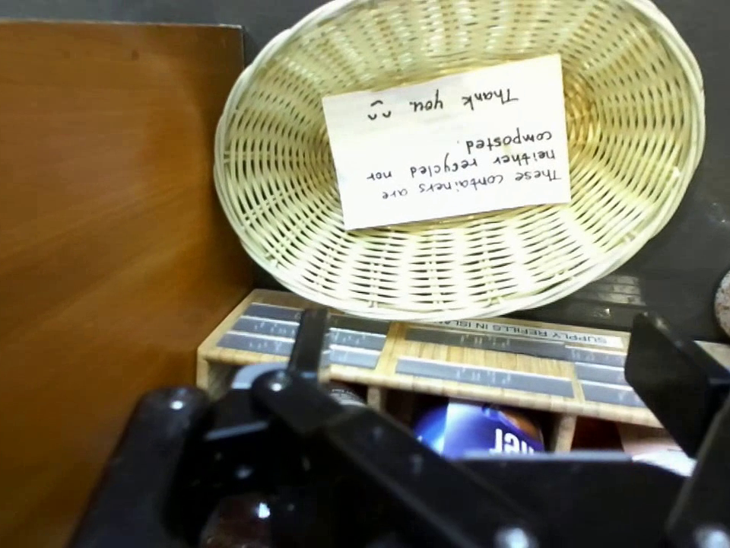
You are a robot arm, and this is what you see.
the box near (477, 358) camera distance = 29.8 cm
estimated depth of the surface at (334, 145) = 31.5 cm
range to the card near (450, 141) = 30.4 cm
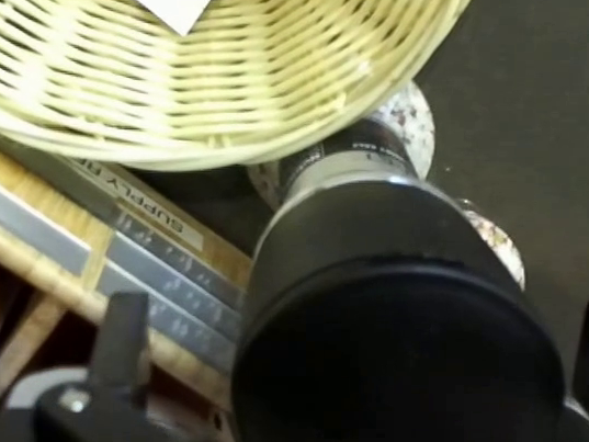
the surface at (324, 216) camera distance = 15.7 cm
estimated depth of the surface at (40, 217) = 20.9 cm
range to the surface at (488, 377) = 14.0 cm
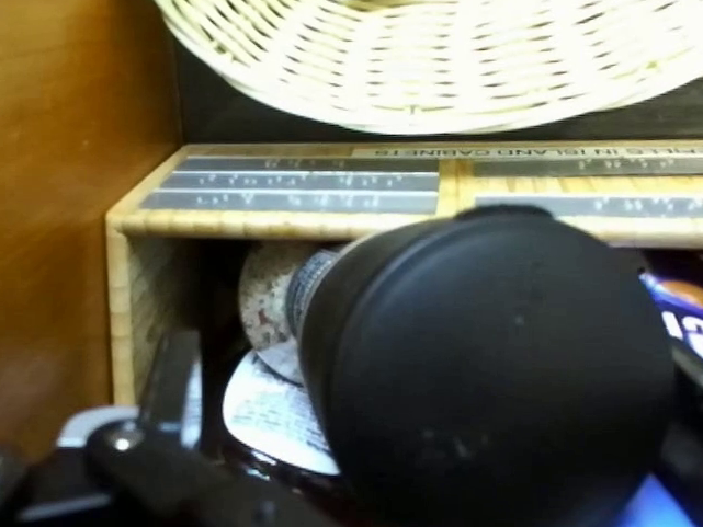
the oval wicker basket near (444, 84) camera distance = 25.1 cm
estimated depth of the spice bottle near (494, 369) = 13.5 cm
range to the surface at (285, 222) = 23.2 cm
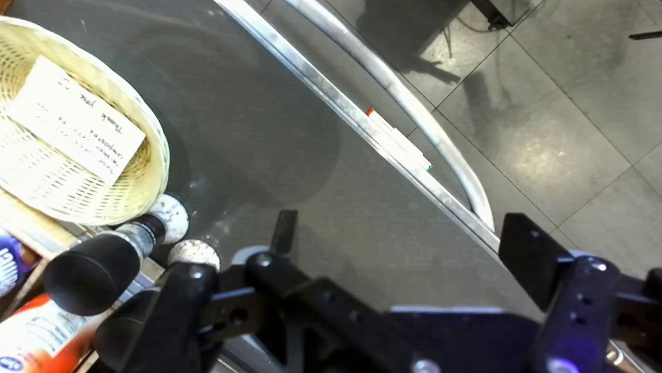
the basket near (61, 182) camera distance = 38.7 cm
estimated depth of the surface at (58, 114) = 39.4 cm
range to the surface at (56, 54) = 36.8 cm
